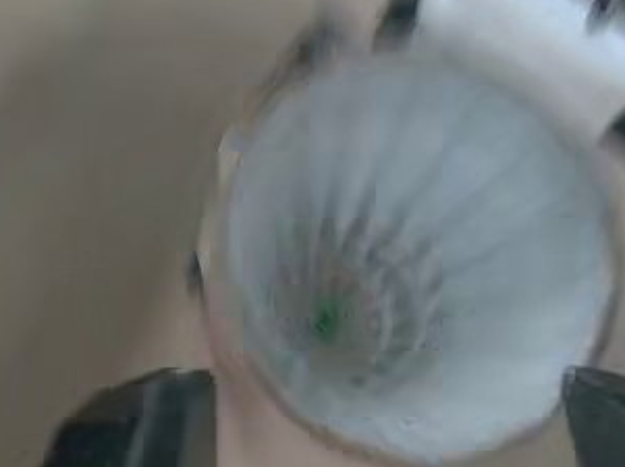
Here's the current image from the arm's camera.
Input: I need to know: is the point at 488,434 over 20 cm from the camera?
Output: no
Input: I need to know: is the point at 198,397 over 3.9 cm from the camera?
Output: yes
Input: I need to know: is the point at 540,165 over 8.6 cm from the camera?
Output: yes
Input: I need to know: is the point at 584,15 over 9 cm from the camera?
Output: yes
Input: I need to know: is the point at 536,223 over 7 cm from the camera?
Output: yes
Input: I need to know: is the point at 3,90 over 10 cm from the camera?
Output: yes
